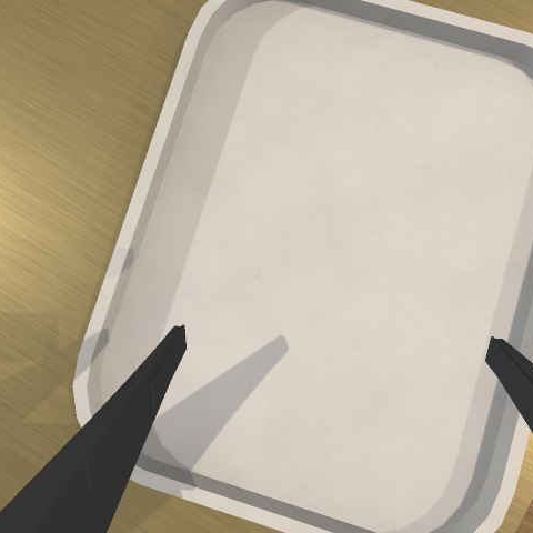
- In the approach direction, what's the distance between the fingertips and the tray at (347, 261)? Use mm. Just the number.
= 110
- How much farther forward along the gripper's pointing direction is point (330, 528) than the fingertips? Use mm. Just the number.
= 36
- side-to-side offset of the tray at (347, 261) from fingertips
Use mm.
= 16 to the right
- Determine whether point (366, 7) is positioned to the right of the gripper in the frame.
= yes
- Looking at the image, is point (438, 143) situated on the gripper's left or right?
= right
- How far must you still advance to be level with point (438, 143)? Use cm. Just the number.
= 14.2
